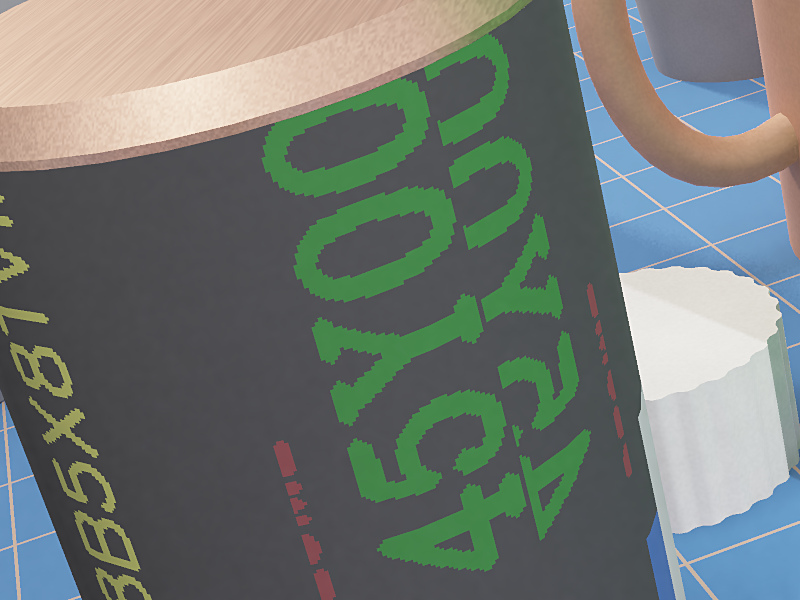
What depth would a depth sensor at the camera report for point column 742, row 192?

14.8 inches

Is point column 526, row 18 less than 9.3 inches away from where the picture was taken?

yes

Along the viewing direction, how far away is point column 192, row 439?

6.5 inches

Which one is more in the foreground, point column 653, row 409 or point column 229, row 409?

point column 229, row 409

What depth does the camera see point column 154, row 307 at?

6.3 inches

